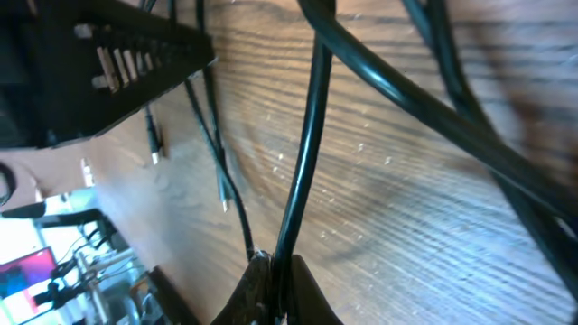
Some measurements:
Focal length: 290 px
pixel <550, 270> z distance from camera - 0.09 m
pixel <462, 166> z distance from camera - 0.10 m
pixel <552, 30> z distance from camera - 0.07 m
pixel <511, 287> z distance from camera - 0.10 m
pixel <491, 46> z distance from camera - 0.08 m
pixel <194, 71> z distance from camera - 0.17 m
